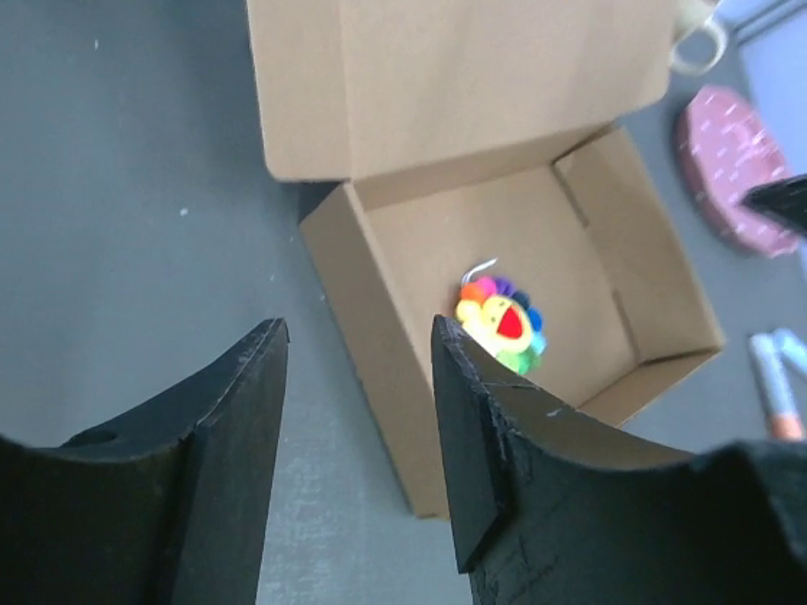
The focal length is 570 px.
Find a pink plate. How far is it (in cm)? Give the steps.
Location: (728, 154)
Endpoints: (697, 94), (777, 253)
Size in pixels = √((777 − 697)² + (253 − 94)²) = 178 px
True size ≈ 18.6 cm
Distance from the camera = focal length × true size ÷ size in pixels = 570 × 18.6 ÷ 178 = 59.6 cm
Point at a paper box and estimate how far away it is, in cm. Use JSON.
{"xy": [450, 61], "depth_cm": 30.8}
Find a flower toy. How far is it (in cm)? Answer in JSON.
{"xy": [495, 313], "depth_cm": 36.1}
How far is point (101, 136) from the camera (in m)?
0.295
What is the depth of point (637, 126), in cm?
55.8
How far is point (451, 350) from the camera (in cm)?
11.8
